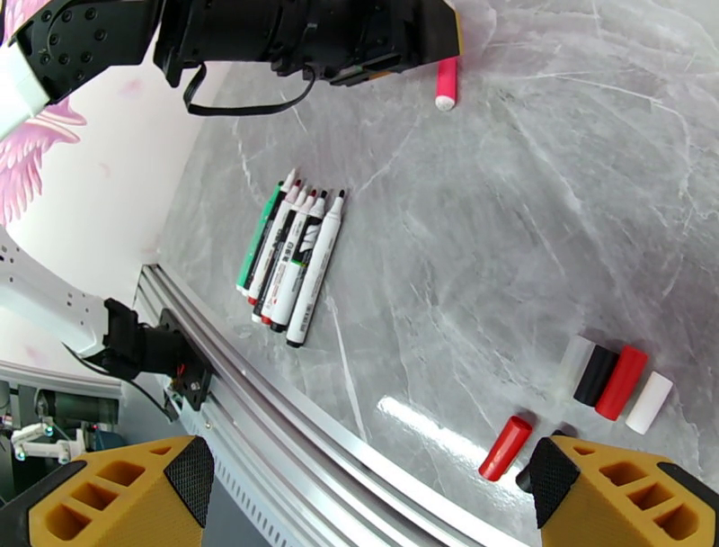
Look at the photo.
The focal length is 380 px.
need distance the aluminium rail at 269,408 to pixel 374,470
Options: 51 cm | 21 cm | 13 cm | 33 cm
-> 13 cm
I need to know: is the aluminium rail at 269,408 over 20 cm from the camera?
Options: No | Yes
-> Yes
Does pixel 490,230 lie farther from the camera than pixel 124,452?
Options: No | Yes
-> Yes
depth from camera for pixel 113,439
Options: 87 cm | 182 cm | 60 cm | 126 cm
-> 60 cm
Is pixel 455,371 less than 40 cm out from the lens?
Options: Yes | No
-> Yes
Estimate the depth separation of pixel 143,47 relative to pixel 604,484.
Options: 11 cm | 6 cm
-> 6 cm
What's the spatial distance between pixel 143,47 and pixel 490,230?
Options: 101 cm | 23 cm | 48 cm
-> 23 cm
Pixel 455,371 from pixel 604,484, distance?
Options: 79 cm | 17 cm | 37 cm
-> 17 cm
